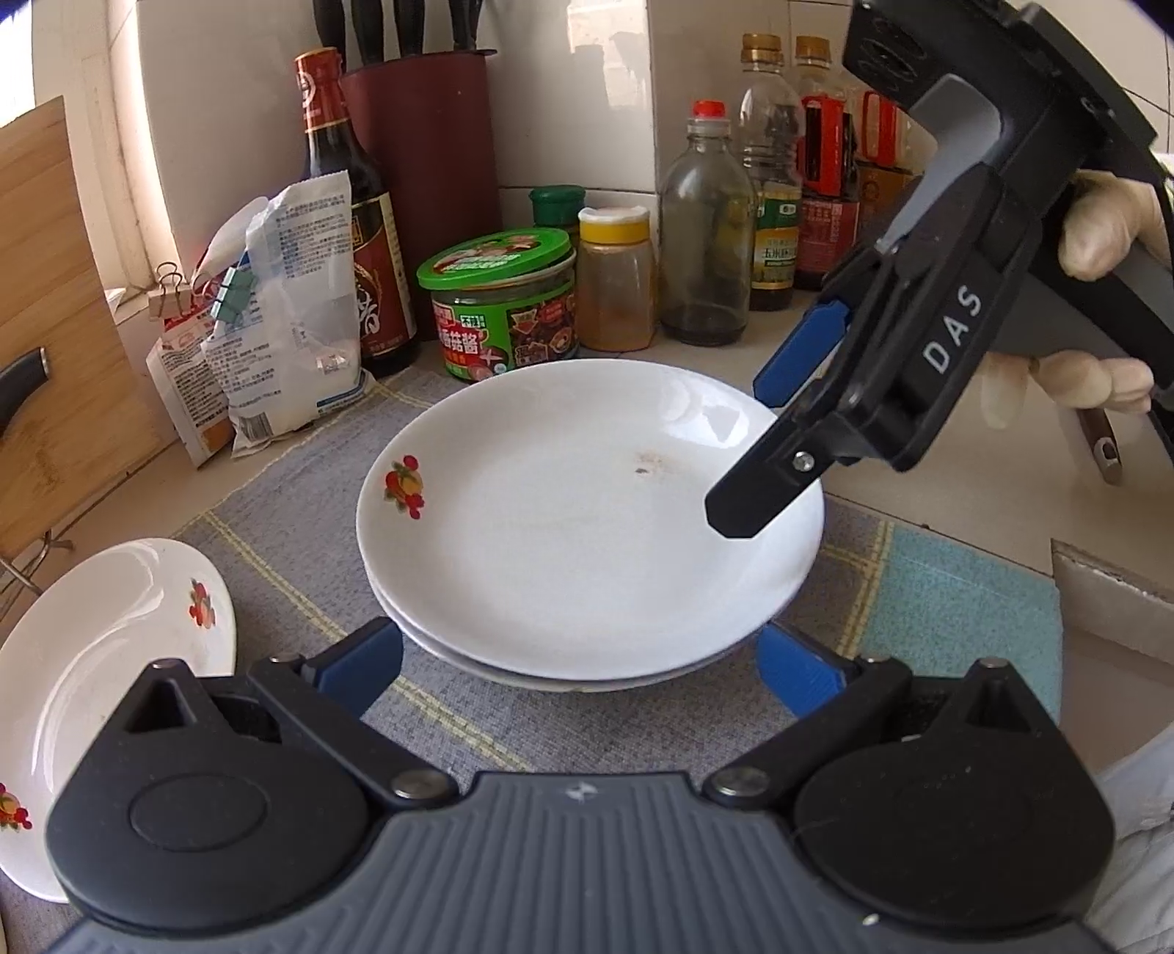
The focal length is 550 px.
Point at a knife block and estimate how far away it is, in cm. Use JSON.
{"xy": [417, 111], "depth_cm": 30.9}
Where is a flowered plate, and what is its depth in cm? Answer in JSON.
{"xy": [144, 601], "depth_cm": 20.1}
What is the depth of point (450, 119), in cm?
32.7
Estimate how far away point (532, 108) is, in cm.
35.6
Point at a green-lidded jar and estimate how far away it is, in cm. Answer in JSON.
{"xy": [503, 289], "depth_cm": 30.7}
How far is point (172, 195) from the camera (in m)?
0.270
